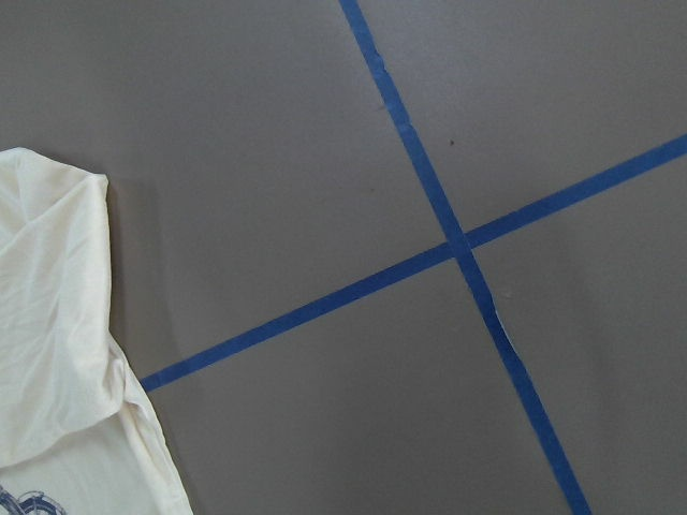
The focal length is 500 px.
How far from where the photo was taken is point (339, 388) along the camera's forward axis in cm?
30.1

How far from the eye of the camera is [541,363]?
0.277 m

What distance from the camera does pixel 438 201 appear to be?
11.57 inches

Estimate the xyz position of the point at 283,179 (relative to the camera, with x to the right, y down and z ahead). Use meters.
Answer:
(-0.039, -0.049, 0.316)

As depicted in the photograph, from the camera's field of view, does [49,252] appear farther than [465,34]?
Yes

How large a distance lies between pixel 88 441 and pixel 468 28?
354 mm

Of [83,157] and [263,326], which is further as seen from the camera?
[83,157]

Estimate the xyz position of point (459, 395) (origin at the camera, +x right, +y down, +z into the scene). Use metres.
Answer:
(0.066, 0.080, 0.285)

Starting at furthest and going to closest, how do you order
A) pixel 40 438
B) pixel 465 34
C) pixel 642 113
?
pixel 40 438 → pixel 465 34 → pixel 642 113

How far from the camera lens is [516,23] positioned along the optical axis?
0.951ft

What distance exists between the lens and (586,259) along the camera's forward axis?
0.275 metres

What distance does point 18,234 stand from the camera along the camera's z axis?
345 millimetres

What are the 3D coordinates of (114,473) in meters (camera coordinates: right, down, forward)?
(-0.152, 0.144, 0.326)

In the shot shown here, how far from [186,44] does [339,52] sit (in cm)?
10.8

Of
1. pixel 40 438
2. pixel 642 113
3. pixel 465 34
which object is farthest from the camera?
pixel 40 438

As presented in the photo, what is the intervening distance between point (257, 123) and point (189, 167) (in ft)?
0.179

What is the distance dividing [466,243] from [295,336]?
118 millimetres

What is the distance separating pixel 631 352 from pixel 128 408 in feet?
0.988

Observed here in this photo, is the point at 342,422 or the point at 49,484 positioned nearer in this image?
the point at 342,422

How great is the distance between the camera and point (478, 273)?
28.7 centimetres

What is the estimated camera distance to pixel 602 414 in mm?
268

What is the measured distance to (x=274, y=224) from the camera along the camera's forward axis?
1.035 feet

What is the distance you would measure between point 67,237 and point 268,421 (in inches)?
7.09
